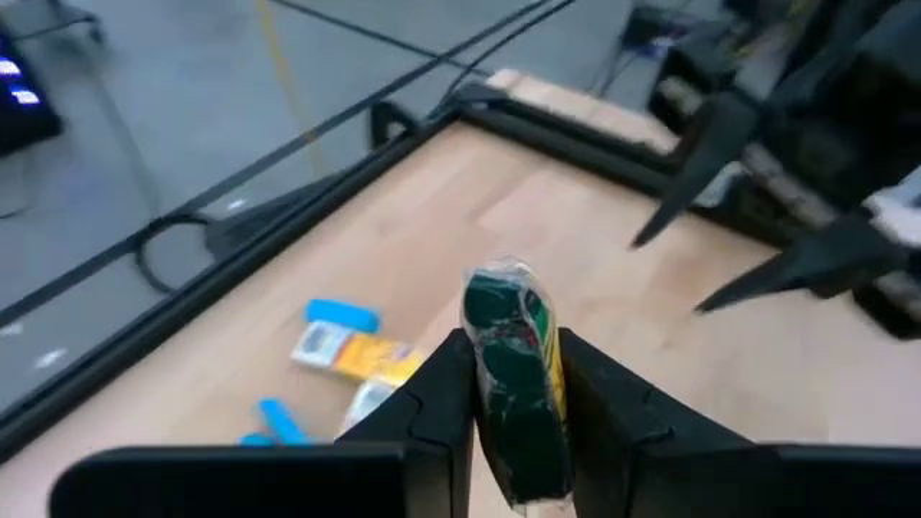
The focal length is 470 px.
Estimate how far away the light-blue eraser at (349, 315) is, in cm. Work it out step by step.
Physical size ≈ 6.1 cm
Edge pixels: (305, 307), (379, 322)
Size in pixels = √((379 − 305)² + (322 − 307)²) = 76 px
Depth = focal length × physical size ÷ size in pixels = 470 × 6.1 ÷ 76 = 37.7 cm
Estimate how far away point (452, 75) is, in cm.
255.9
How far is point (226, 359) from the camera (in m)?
0.353
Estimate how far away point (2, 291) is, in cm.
139.5
